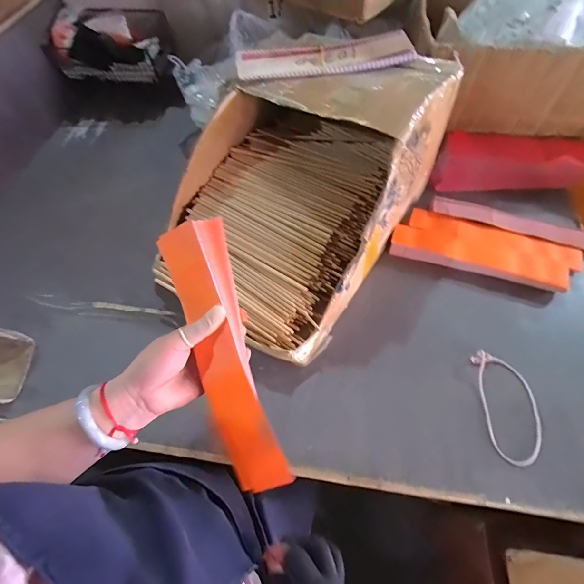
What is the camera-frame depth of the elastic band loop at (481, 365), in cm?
45.0
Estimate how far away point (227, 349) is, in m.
0.33
